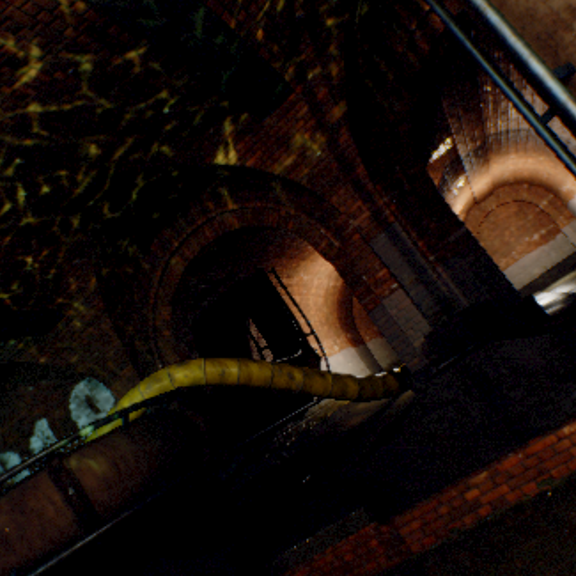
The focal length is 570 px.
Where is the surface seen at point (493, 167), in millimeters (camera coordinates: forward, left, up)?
(22055, -7506, 4309)

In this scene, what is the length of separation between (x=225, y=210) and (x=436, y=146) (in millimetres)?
7629

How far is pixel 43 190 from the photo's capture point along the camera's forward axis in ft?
22.9

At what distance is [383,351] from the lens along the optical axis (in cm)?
2584

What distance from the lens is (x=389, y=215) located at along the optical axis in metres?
8.23

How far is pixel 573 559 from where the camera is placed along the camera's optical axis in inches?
217

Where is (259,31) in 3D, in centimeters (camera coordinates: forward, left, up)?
(662, 35, 282)

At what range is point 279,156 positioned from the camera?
8.28 meters

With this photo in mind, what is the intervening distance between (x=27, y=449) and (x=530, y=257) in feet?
75.5

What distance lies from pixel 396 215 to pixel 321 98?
190cm

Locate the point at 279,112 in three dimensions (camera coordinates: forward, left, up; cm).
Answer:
(794, 15, 232)

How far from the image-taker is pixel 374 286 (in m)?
8.40

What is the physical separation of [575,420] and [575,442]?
0.68 ft

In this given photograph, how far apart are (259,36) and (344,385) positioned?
4.92m

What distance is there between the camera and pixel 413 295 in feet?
26.6

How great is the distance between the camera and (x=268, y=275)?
49.8ft

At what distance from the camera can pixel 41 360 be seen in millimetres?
9611

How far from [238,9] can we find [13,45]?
91.3 inches
